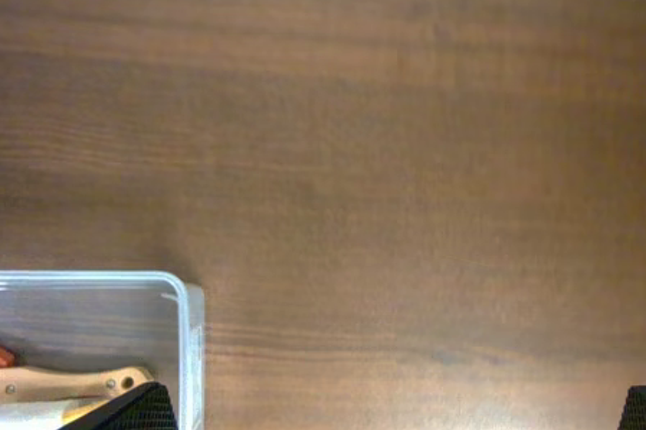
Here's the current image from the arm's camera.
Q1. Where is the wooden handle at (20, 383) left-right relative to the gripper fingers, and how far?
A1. 30.6 cm left.

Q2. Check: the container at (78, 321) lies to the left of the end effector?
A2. Yes.

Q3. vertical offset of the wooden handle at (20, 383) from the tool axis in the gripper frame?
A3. 19.6 cm down.

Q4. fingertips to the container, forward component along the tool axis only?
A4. ~26.5 cm.

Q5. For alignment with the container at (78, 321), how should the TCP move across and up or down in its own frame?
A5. 27.8 cm left and 16.6 cm down.

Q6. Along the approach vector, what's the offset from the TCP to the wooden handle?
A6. ~22.0 cm.

